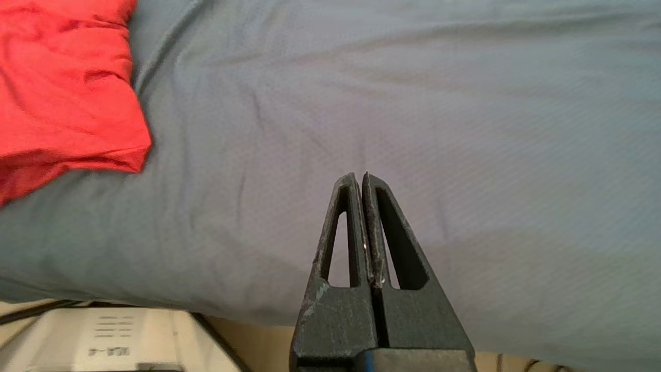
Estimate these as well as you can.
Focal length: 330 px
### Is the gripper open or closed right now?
The gripper is closed, with its two fingers together.

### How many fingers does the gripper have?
The gripper has two fingers.

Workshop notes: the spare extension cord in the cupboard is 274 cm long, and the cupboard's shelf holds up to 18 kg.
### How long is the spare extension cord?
The spare extension cord is 274 cm long.

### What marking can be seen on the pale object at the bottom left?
Small dark printed text

### Depth of the spot at <62, 93> from the viewer?
32.5 centimetres

